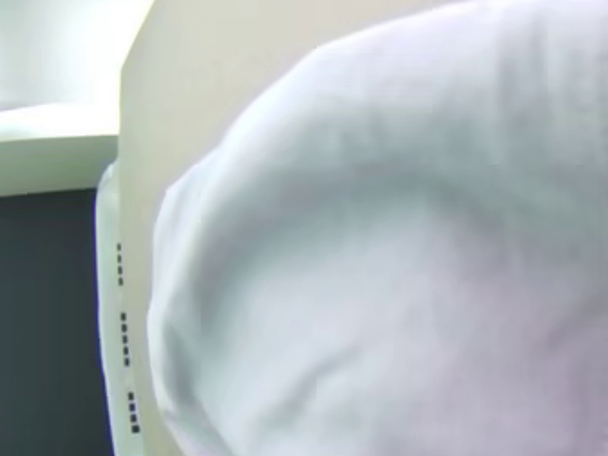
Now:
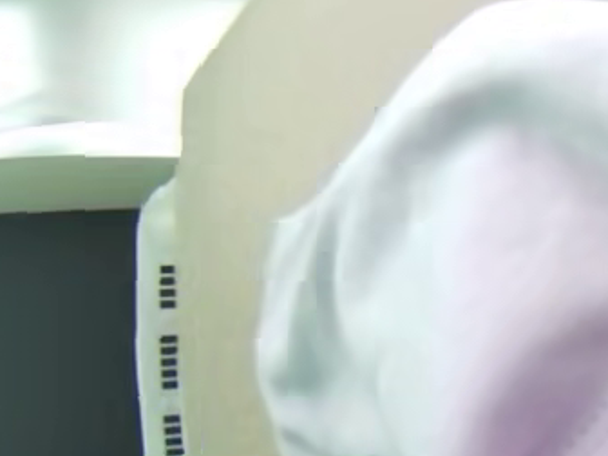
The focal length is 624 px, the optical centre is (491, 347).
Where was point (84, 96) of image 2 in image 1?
[31, 81]
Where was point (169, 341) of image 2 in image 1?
[124, 318]
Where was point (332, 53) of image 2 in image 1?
[221, 27]
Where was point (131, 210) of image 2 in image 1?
[89, 190]
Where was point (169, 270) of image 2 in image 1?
[119, 248]
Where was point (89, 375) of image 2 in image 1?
[57, 356]
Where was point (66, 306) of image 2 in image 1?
[32, 289]
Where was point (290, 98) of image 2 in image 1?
[191, 74]
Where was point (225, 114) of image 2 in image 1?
[148, 93]
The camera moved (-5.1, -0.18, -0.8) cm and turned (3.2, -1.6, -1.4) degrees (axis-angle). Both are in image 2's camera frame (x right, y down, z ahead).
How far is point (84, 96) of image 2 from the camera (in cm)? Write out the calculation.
Same point in image 1: (31, 81)
Lens distortion: too large to triangulate
Depth ≈ 70.6 cm
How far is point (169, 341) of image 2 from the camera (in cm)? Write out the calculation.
Same point in image 1: (124, 318)
Lens distortion: too large to triangulate
Depth ≈ 101.2 cm
